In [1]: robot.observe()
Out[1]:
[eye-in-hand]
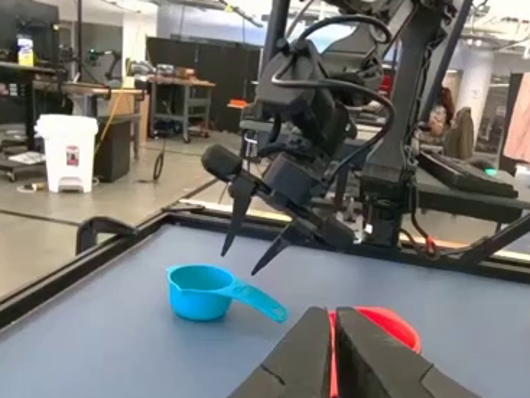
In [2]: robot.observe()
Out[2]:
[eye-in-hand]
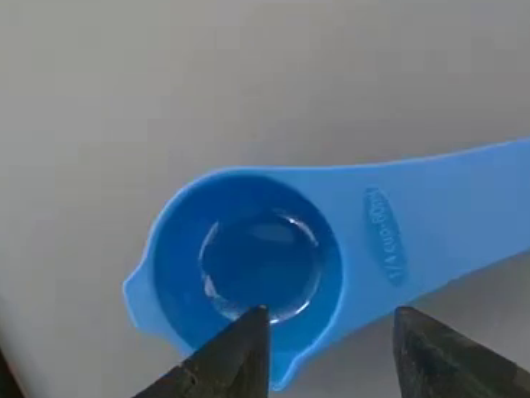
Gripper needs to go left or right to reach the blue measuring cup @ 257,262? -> Left
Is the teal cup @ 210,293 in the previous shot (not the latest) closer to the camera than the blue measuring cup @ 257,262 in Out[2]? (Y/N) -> N
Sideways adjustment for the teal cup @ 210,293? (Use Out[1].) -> Left 9.4 centimetres
